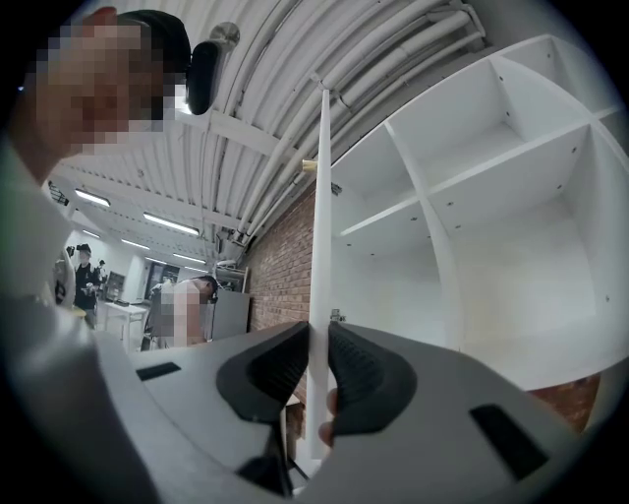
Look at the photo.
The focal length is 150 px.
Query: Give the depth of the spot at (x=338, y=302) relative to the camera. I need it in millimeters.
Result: The spot at (x=338, y=302) sits about 401 millimeters away.
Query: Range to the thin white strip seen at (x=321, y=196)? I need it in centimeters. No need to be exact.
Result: Somewhere near 12 centimeters.
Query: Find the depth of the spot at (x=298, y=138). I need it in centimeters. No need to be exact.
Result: Maybe 126 centimeters.
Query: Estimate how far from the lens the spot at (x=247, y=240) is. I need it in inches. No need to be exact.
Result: The spot at (x=247, y=240) sits about 108 inches away.
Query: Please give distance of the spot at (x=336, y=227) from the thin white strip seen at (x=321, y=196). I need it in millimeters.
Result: Roughly 365 millimeters in a straight line.
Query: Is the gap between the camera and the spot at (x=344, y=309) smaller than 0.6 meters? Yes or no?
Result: yes
